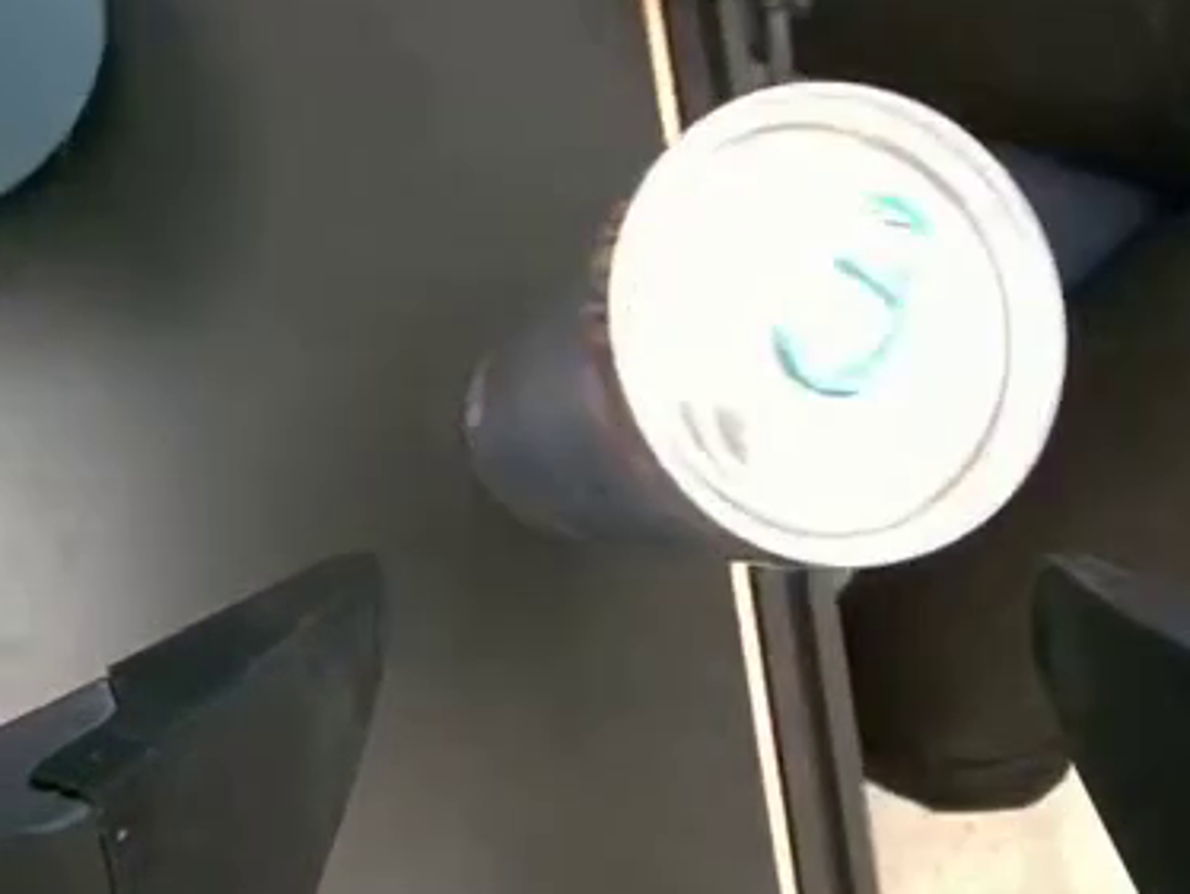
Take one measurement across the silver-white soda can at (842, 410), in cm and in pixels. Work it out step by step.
Physical size ≈ 4.7 cm
Edges: (618, 216), (976, 527)
Apparent size = √((976 − 618)² + (527 − 216)²) = 474 px
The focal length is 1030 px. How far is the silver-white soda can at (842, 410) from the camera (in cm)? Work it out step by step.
Depth = focal length × physical size / apparent size = 1030 × 4.7 / 474 = 10.2 cm
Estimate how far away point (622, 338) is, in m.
0.10
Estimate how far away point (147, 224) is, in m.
0.21
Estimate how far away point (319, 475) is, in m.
0.22
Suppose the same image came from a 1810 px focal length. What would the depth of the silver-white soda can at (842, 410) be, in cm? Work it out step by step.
Depth = focal length × physical size / apparent size = 1810 × 4.7 / 474 = 17.9 cm
